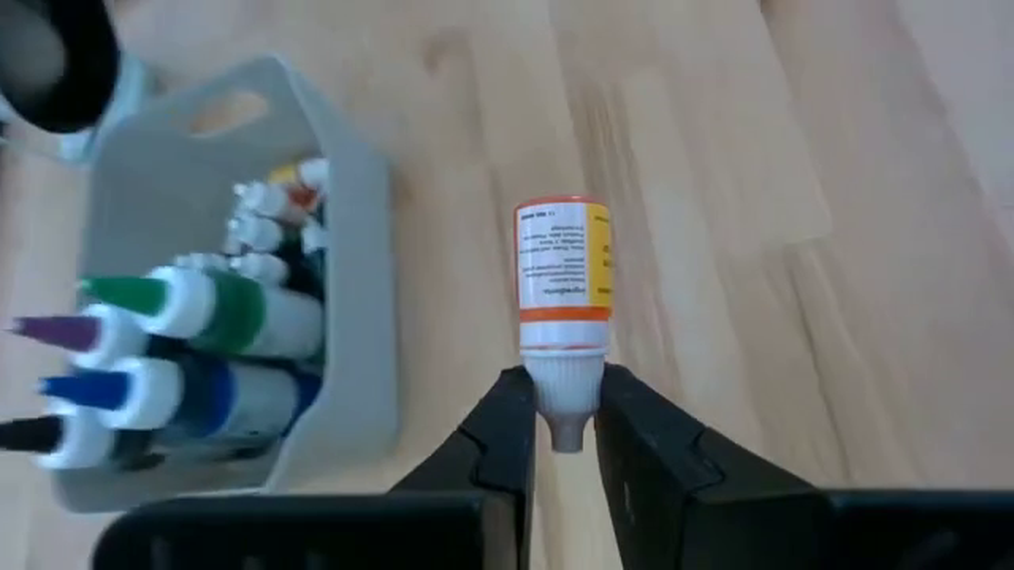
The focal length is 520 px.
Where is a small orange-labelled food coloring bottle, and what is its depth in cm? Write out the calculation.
Pixel: (564, 260)
Edge pixels: (561, 196), (572, 451)
Apparent span = √((572 − 561)² + (451 − 196)²) = 255 px
True span ≈ 4.8 cm
Distance from the camera = focal length × true span / apparent span = 520 × 4.8 / 255 = 9.8 cm
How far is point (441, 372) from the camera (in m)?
0.255
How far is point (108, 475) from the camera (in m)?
0.231
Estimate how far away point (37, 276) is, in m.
0.420
